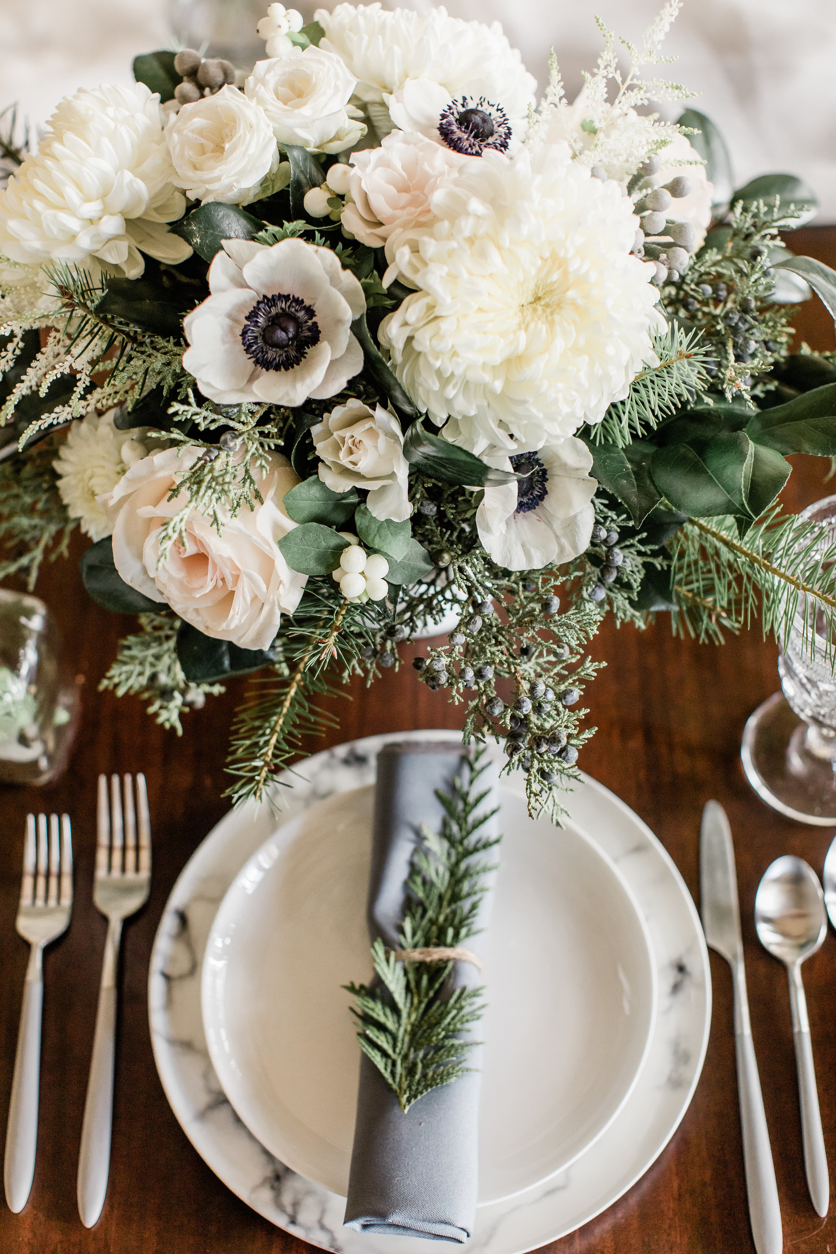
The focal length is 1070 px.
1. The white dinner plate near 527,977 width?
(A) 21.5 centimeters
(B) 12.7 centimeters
(A)
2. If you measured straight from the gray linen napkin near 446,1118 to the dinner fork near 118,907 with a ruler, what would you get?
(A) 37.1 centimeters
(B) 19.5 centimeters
(B)
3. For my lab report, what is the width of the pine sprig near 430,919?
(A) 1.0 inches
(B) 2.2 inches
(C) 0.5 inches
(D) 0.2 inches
(B)
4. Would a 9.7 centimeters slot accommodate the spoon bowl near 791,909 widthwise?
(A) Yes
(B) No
(A)
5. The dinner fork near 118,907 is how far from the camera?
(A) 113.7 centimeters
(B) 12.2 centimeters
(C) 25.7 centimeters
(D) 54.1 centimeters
(D)
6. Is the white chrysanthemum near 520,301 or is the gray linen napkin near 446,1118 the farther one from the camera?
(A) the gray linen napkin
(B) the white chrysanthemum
(A)
